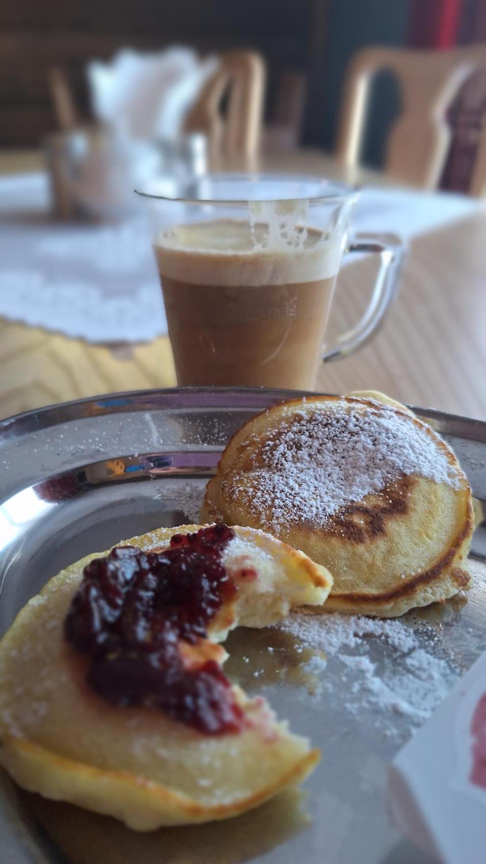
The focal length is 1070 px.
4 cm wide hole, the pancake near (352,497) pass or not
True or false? False.
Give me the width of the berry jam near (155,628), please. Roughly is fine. About 5 cm.
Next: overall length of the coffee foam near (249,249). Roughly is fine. About 8 cm.
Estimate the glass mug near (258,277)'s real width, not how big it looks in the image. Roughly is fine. About 10 cm.
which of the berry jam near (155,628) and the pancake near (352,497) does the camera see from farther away The pancake.
